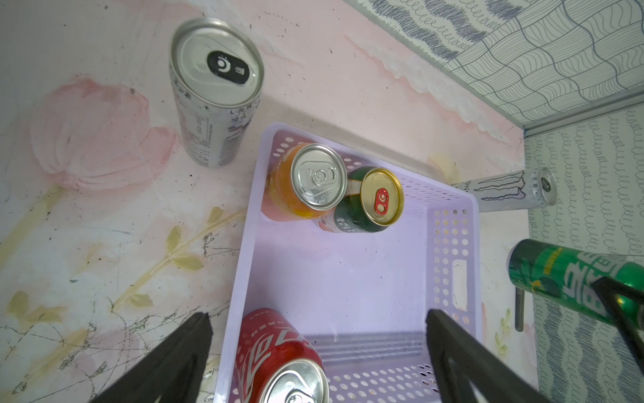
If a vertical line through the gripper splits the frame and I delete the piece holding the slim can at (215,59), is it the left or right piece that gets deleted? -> Left.
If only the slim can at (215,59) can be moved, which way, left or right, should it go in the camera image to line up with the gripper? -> Right.
